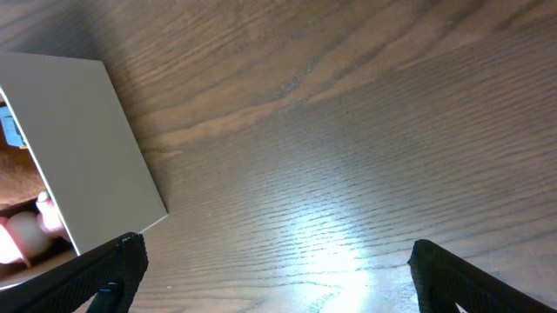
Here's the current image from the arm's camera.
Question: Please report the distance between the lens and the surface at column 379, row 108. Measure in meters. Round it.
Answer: 0.23

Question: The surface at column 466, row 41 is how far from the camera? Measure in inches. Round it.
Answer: 8

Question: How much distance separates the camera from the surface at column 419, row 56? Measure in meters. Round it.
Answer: 0.21

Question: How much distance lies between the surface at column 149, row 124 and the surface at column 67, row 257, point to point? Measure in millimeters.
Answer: 174

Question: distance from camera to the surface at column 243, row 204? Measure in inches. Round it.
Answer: 11

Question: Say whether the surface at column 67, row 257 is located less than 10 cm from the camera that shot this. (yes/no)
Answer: No

